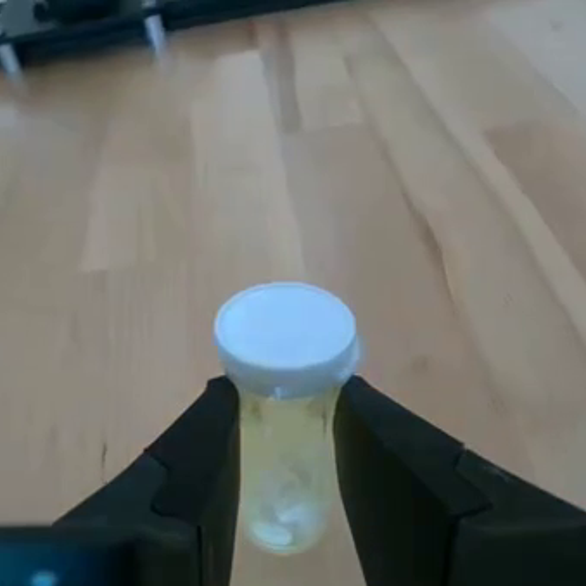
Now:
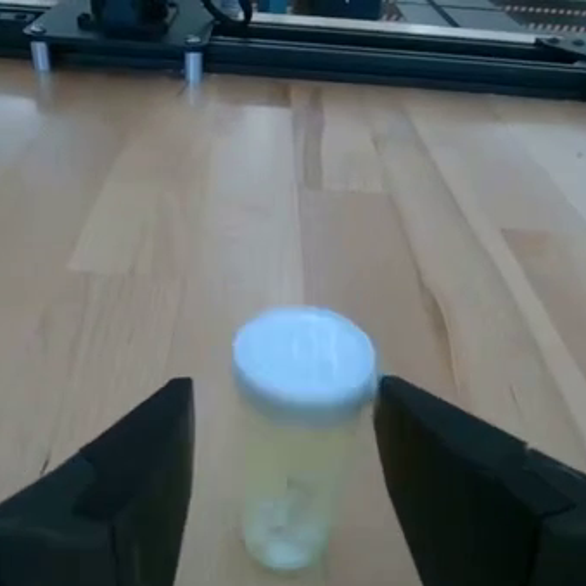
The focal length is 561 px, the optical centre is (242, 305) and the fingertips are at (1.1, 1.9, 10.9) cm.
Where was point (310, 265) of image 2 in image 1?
[302, 214]
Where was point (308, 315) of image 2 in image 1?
[290, 292]
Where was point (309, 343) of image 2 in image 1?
[288, 317]
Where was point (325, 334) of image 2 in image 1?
[302, 306]
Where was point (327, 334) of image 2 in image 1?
[304, 305]
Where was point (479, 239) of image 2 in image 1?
[463, 148]
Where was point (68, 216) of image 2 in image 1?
[71, 218]
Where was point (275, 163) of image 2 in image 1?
[254, 114]
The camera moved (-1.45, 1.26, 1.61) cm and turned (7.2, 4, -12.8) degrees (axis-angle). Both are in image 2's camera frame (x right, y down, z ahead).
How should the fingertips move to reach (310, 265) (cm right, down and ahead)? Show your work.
In image 1: (302, 214)
Lens distortion: small
Without the rotation = (302, 214) rotated by (-7.2, -4, 12.8) degrees = (273, 296)
Parallax in x = 273 - 310 = -37 px
Pixels from centre = 273 - 242 = 31 px
Depth = (focal length * move right - pixels from centre * move ahead) / parallax = (561 * (-1.45) - 31 * 1.61) / (-37) = (-813.45 - 49.91) / (-37) = -863.36 / (-37) = 23.3 cm
Right of the camera = (x - centre x) * depth / focal length = (310 - 242) * 23.3 / 561 = 2.8 cm
Down from the camera = (y - centre y) * depth / focal length = (265 - 305) * 23.3 / 561 = -1.7 cm
Offset = (right, down, depth) - fingertips = (2.8, -1.7, 23.3) - (1.1, 1.9, 10.9) = (1.7, -3.6, 12.4) cm
Between the fingers? no
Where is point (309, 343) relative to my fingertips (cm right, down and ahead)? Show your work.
In image 1: (288, 317)
Lens distortion: small
Without the rotation = (288, 317) rotated by (-7.2, -4, 12.8) degrees = (238, 393)
Parallax in x = 238 - 309 = -71 px
Pixels from centre = 238 - 242 = -4 px
Depth = (focal length * move right - pixels from centre * move ahead) / parallax = (561 * (-1.45) - (-4) * 1.61) / (-71) = (-813.45 - (-6.44)) / (-71) = -807.01 / (-71) = 11.4 cm
Right of the camera = (x - centre x) * depth / focal length = (309 - 242) * 11.4 / 561 = 1.4 cm
Down from the camera = (y - centre y) * depth / focal length = (343 - 305) * 11.4 / 561 = 0.8 cm
Offset = (right, down, depth) - fingertips = (1.4, 0.8, 11.4) - (1.1, 1.9, 10.9) = (0.3, -1.1, 0.5) cm
Between the fingers? maybe
